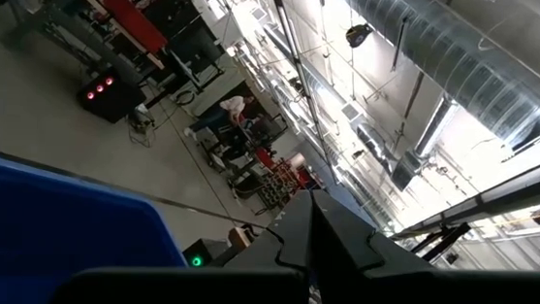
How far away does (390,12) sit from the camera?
252.8 cm

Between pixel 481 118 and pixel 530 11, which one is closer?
pixel 530 11

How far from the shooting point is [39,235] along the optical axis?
1.568 feet

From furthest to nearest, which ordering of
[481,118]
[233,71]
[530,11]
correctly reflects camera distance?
[233,71], [481,118], [530,11]

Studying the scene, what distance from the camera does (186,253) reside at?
2358 millimetres

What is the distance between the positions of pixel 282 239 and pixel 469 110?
2697mm

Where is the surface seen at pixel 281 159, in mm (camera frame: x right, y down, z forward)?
(221, 141, 5724)

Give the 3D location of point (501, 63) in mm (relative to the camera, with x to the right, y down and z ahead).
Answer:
(1571, -598, 2021)

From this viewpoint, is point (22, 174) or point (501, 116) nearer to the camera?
point (22, 174)

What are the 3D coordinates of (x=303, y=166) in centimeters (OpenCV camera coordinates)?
(63.8, 27.0, 581.3)

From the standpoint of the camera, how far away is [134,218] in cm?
59.2

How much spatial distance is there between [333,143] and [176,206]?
10.565 feet

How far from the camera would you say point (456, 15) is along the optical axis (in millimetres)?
2218

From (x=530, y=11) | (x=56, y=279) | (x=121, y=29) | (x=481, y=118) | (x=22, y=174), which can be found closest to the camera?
(x=22, y=174)

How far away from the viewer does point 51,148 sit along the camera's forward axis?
7.946ft

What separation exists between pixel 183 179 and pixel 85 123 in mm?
1425

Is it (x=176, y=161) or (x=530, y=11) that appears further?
(x=176, y=161)

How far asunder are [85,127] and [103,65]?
907 mm

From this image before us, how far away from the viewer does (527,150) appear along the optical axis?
6.879 feet

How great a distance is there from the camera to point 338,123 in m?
5.523

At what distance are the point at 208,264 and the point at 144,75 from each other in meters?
2.515

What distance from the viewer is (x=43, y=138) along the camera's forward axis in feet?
7.911

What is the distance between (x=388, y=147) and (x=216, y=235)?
3049mm
